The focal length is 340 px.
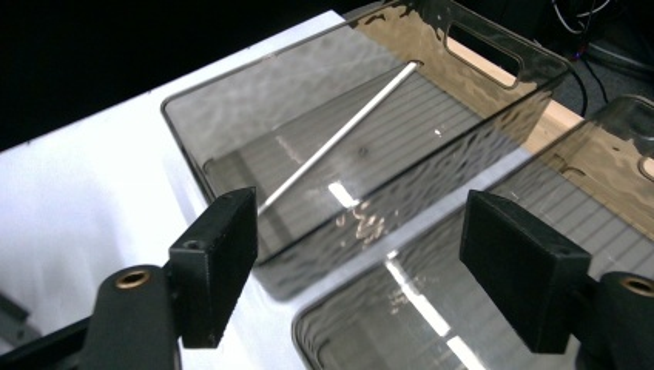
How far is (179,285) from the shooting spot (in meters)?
0.066

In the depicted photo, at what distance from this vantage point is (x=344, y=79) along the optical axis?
0.332m

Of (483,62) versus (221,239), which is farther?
(483,62)

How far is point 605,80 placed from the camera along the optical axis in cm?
127.0

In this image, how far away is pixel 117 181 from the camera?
0.306 m

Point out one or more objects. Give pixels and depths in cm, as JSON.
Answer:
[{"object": "white chopstick", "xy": [357, 117], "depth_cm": 32.3}]

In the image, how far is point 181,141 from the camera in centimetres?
22.2

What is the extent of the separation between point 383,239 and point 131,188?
8.90 inches

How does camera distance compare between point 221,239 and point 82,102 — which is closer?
point 221,239

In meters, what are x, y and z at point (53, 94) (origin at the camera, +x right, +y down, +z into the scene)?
(-0.311, -0.103, 0.379)

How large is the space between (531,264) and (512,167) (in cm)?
23.8

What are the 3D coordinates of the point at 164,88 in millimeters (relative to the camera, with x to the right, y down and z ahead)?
(-182, -108, 374)

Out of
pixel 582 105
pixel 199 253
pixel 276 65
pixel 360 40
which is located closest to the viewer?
pixel 199 253

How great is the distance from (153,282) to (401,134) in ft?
0.898

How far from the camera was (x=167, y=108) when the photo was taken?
0.243 meters

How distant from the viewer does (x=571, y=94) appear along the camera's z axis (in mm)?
1250

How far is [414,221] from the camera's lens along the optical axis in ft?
0.854
